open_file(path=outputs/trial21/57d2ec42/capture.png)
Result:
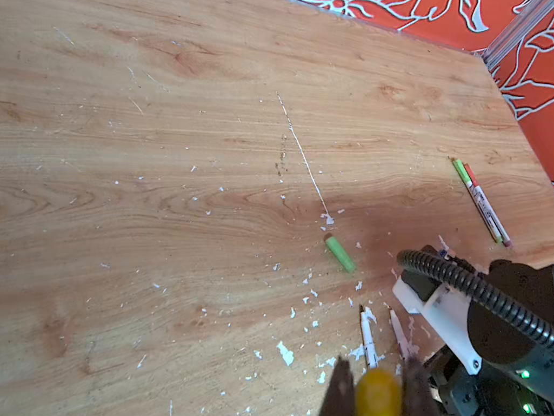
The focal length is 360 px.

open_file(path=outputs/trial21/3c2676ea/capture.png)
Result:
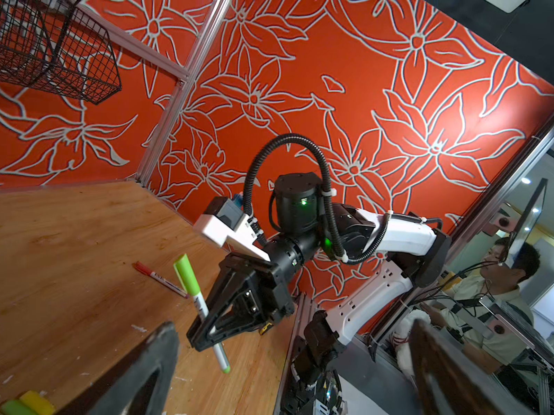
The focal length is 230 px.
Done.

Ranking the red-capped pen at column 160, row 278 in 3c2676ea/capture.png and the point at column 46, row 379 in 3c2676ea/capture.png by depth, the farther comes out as the red-capped pen at column 160, row 278 in 3c2676ea/capture.png.
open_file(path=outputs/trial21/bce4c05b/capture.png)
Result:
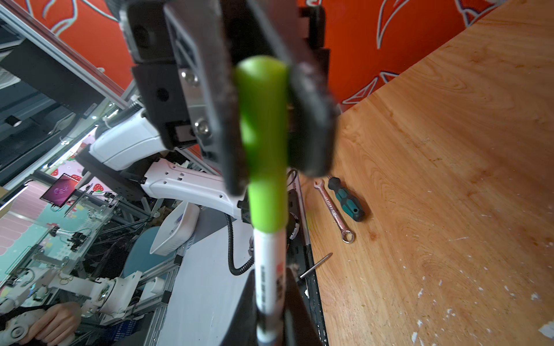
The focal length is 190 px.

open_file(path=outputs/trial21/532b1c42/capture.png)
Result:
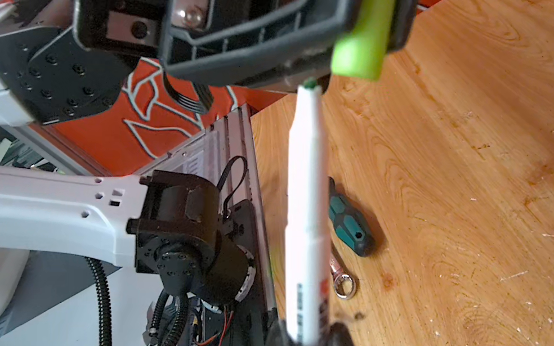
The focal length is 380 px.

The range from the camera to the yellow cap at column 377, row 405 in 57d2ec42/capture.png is 79 millimeters.
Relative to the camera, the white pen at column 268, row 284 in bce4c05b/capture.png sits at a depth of 62 millimeters.
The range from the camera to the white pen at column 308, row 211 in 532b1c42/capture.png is 78 millimeters.
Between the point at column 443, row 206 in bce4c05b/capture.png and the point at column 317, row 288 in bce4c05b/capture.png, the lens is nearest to the point at column 443, row 206 in bce4c05b/capture.png.
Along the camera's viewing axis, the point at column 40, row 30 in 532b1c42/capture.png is 201 millimeters out.
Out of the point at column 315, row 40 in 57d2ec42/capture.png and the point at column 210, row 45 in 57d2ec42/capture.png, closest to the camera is the point at column 210, row 45 in 57d2ec42/capture.png.
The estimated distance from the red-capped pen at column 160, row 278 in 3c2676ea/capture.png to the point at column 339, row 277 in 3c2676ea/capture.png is 569 millimeters.
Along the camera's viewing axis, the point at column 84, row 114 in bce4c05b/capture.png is 670 millimeters out.
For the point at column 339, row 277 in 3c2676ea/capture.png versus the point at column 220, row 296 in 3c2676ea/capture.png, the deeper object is the point at column 339, row 277 in 3c2676ea/capture.png.
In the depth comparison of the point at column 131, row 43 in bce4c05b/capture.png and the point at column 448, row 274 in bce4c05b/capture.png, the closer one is the point at column 131, row 43 in bce4c05b/capture.png.
